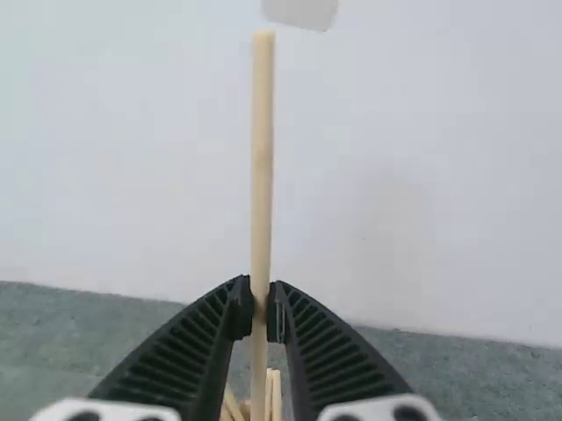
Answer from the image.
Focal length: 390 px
How long would a straight line from the surface at (347, 225) to the surface at (547, 363) be, in m?
A straight line from the surface at (347, 225) to the surface at (547, 363) would be 0.292m long.

At which pixel can you see the wall, and how far away, in m?
(421, 158), 0.358m

